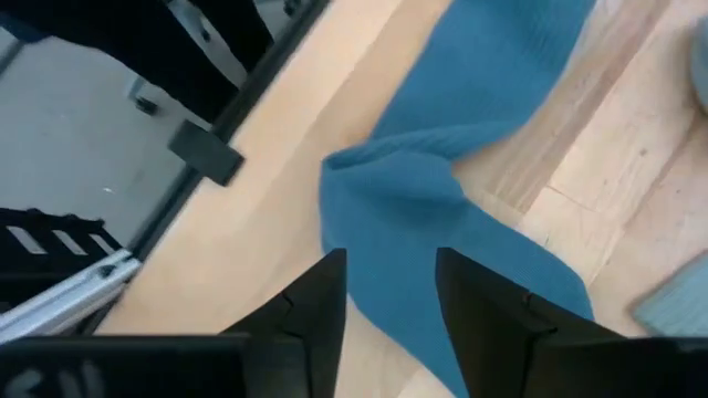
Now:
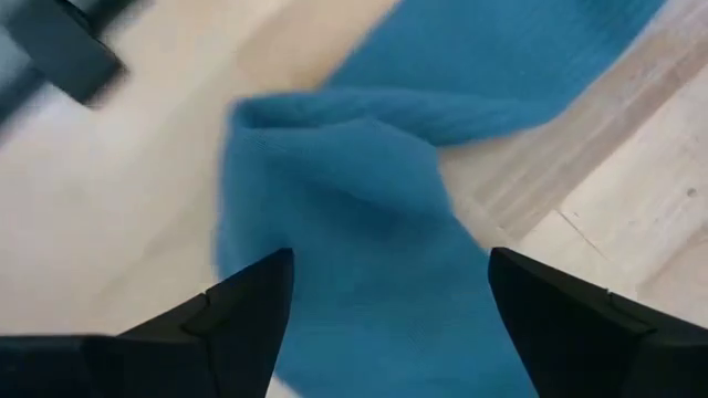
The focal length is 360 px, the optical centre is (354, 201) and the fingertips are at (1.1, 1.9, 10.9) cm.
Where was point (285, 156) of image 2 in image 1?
[357, 185]
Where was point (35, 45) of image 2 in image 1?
[187, 154]
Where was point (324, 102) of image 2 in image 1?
[373, 148]
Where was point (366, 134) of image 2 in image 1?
[402, 160]
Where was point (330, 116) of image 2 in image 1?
[377, 154]
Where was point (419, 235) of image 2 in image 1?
[452, 220]
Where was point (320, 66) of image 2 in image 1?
[364, 127]
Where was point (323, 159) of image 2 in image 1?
[380, 182]
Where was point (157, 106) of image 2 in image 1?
[267, 177]
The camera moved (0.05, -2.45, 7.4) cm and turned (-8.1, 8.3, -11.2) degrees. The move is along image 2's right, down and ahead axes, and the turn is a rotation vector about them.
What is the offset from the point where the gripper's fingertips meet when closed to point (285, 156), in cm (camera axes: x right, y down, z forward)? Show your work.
Same point in image 1: (357, 185)
Lens distortion: small
Without the rotation = (357, 185) rotated by (8.1, -8.3, 11.2) degrees = (313, 129)
Shift in x = 313 - 285 = 28 px
Pixels from centre = 313 - 354 = -41 px
Depth = (focal length * move right - pixels from centre * move ahead) / shift = (360 * 0.05 - (-41) * 7.4) / 28 = (18 - (-303.4)) / 28 = 321.4 / 28 = 11.5 cm
Right of the camera = (x - centre x) * depth / focal length = (285 - 354) * 11.5 / 360 = -2.2 cm
Down from the camera = (y - centre y) * depth / focal length = (156 - 201) * 11.5 / 360 = -1.4 cm
From the fingertips = (right, down, depth) - fingertips = (-2.2, -1.4, 11.5) - (1.1, 1.9, 10.9) = (-3.3, -3.3, 0.6) cm
Between the fingers? no
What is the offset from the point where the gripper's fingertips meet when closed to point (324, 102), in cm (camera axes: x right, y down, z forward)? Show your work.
Same point in image 1: (373, 148)
Lens distortion: small, but the shift is too small to rely on once the turn is undone
Depth: about 13.3 cm
Right of the camera = (x - centre x) * depth / focal length = (324 - 354) * 13.3 / 360 = -1.1 cm
Down from the camera = (y - centre y) * depth / focal length = (102 - 201) * 13.3 / 360 = -3.7 cm
From the fingertips = (right, down, depth) - fingertips = (-1.1, -3.7, 13.3) - (1.1, 1.9, 10.9) = (-2.2, -5.6, 2.4) cm
Between the fingers? no
